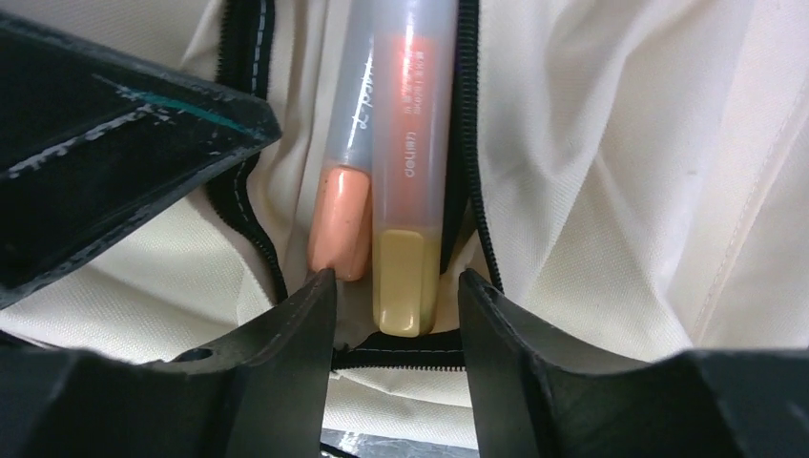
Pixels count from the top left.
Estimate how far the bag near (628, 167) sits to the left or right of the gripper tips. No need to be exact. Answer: Right 8 cm
